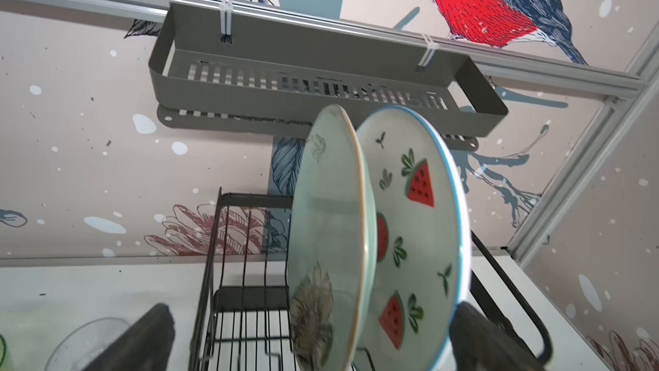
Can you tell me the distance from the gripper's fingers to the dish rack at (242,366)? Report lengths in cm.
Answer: 38.4 cm
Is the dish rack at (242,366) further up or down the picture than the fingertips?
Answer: down
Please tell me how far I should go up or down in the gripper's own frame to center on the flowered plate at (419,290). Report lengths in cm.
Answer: 7.6 cm down
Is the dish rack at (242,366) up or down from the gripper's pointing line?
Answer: down
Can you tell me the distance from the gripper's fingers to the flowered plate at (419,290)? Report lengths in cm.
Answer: 12.8 cm
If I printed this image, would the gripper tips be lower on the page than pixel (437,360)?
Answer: no
